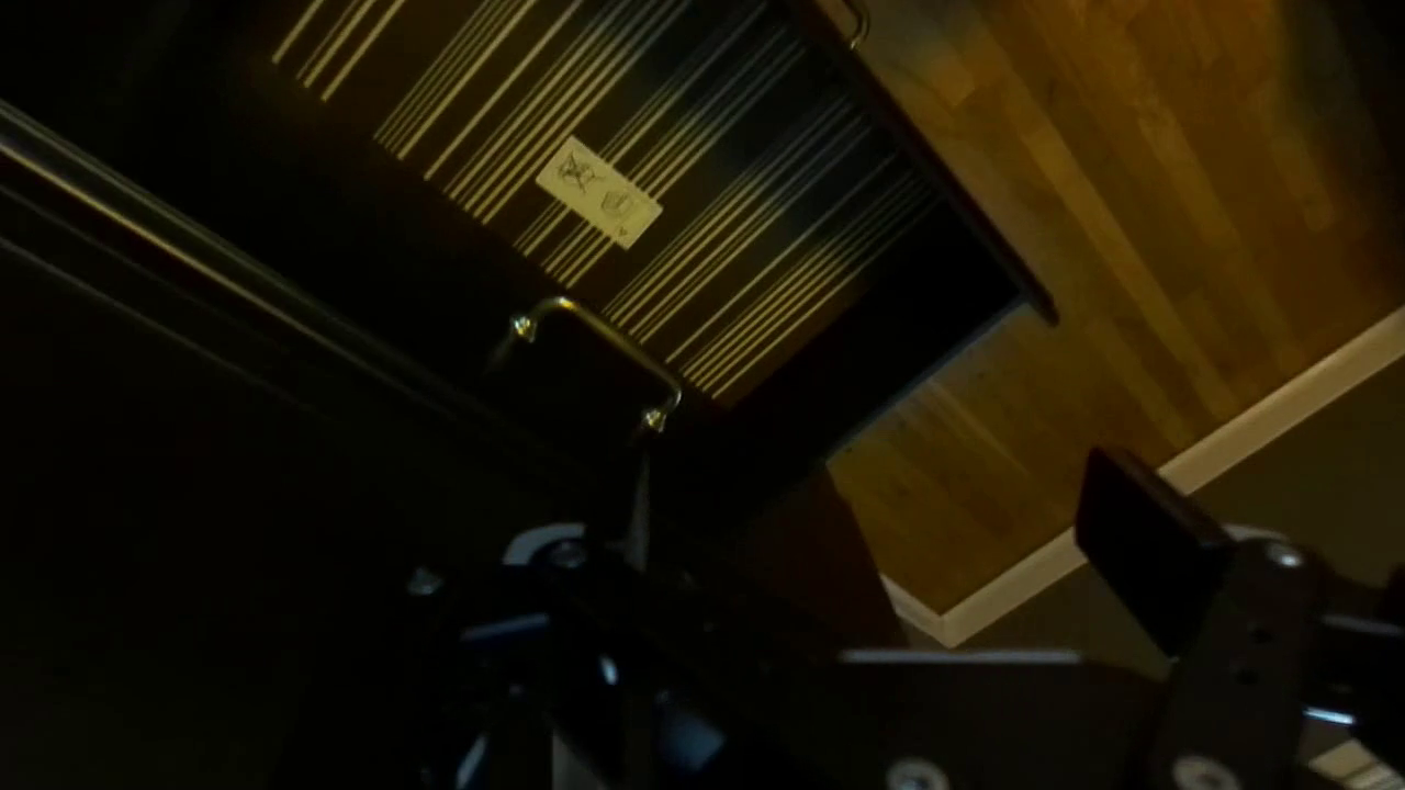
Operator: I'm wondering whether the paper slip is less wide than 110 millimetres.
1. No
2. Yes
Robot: 2. Yes
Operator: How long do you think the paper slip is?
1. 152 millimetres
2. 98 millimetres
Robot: 2. 98 millimetres
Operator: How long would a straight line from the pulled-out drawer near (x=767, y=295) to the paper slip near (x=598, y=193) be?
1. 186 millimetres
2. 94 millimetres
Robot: 1. 186 millimetres
